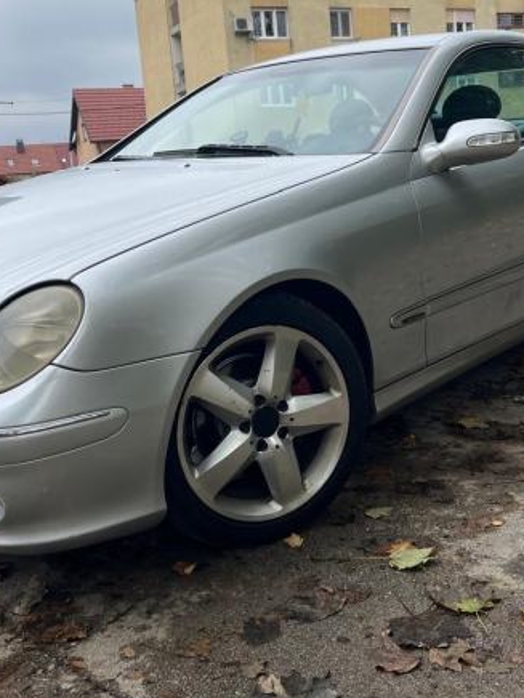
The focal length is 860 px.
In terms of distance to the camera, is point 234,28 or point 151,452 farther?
point 234,28

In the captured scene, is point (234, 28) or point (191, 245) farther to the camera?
point (234, 28)

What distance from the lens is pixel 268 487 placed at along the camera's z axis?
246cm

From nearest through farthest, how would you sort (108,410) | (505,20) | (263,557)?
(108,410)
(263,557)
(505,20)

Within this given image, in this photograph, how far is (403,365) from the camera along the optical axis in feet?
9.27

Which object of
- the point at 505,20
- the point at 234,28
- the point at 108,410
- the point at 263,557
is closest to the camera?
the point at 108,410

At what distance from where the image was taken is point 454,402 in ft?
12.0

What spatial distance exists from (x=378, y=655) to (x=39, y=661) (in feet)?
2.62

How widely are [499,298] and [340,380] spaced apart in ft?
3.20

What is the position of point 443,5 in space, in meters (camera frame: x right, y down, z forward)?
(7.87, -14.95, 36.12)

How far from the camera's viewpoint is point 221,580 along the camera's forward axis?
237cm

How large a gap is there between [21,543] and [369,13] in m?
36.1

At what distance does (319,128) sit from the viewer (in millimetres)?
3092

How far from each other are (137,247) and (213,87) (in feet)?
6.66

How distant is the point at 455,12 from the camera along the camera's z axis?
3661 centimetres

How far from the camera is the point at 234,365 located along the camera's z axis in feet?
7.89

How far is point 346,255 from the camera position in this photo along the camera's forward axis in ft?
8.46

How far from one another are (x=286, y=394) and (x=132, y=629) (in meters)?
0.73

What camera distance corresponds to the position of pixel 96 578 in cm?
244

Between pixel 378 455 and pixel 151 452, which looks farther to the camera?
pixel 378 455

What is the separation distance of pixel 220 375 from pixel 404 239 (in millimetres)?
857

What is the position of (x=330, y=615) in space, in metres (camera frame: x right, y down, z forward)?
(0.17, 0.66, 2.17)

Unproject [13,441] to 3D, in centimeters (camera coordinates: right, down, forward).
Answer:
(-56, 20, 195)
